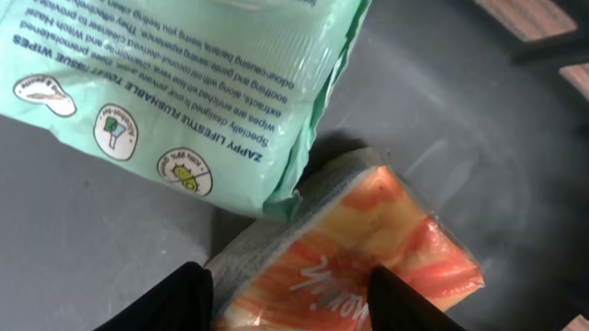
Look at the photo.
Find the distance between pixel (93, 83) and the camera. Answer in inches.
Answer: Approx. 2.8in.
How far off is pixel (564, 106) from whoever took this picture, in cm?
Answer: Approx. 8.9cm.
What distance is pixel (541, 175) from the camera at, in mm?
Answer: Approx. 104mm.
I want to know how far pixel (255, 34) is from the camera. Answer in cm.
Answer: Approx. 6.8cm.
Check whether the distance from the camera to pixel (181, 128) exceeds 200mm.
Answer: No.
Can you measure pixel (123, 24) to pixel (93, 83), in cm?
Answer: Approx. 1.5cm.
